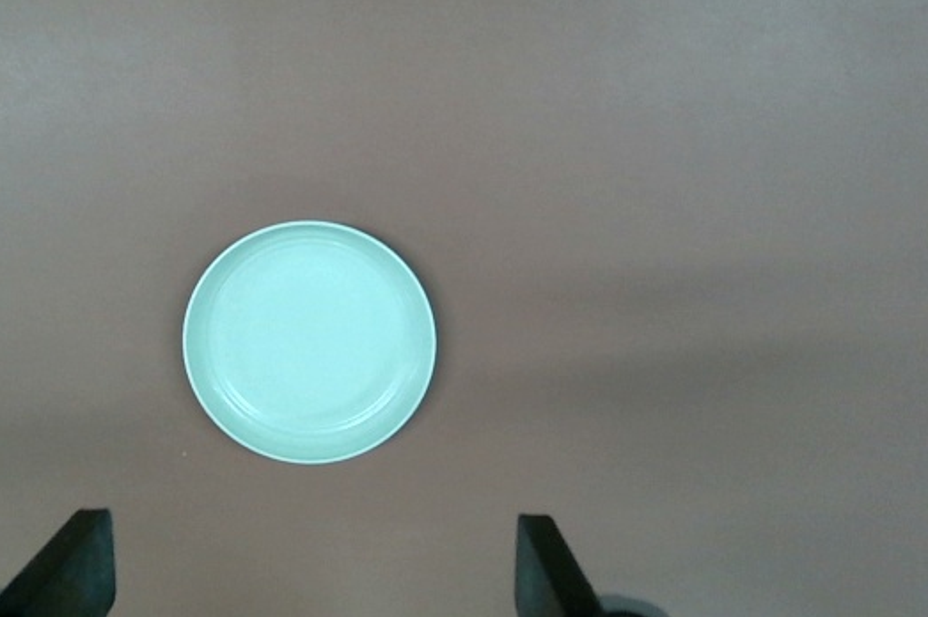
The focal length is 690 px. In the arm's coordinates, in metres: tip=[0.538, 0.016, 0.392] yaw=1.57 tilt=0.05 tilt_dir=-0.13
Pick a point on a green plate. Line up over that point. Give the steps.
Green plate: pixel (307, 341)
Going straight down, the gripper lands at: (350, 274)
Error right in the picture ≈ -0.036 m
Error up in the picture ≈ -0.055 m
Picture right, in the arm's axes = (cos(yaw), sin(yaw)) = (cos(1.57), sin(1.57)) = (0.001, 1.000)
Picture up, in the arm's axes = (-sin(yaw), cos(yaw)) = (-1.000, 0.001)
Move = error right × picture right + error up × picture up = -0.036 × (0.001, 1.000) + (-0.055) × (-1.000, 0.001) = (0.055, -0.036) m
Target = tip + move = (0.538, 0.016) + (0.055, -0.036) = (0.593, -0.020) m
Distance to move = √(0.055² + (-0.036)²) = 0.066 m
Already lined up (within 0.02 m)? 0.066 ≥ 0.02, so no
